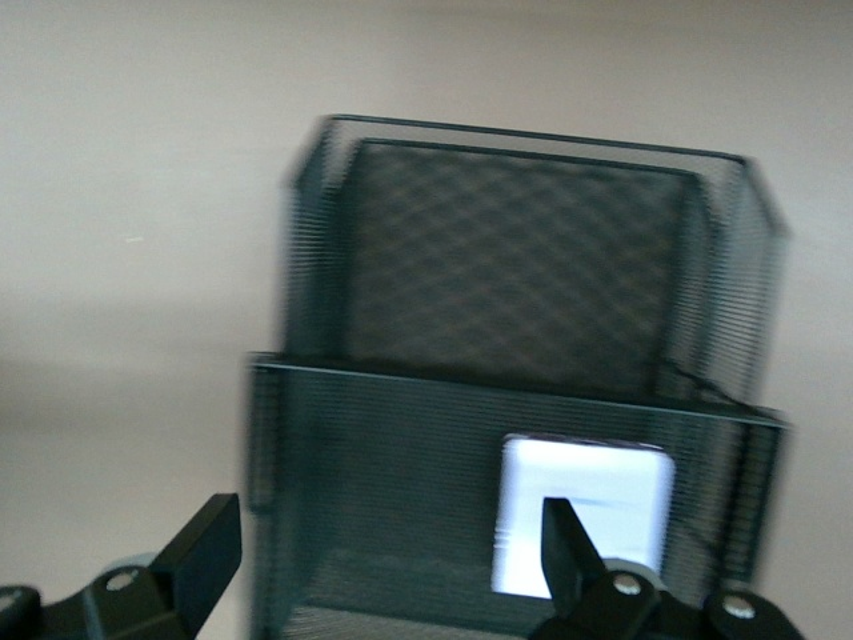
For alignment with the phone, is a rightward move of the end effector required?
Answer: yep
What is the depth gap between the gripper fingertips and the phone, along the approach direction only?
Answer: 0.081 metres
